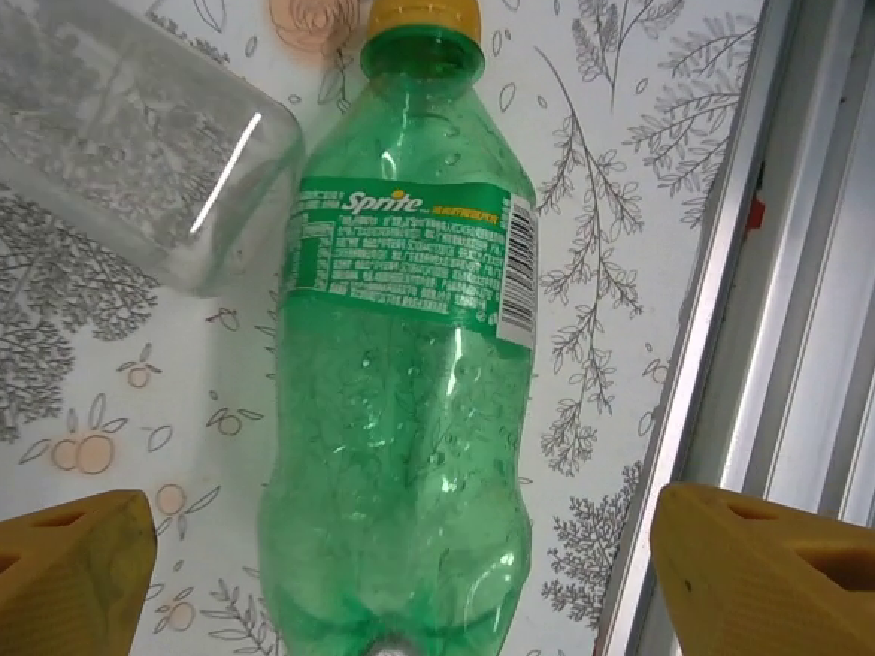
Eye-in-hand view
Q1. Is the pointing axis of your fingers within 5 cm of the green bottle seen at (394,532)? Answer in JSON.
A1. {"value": true}

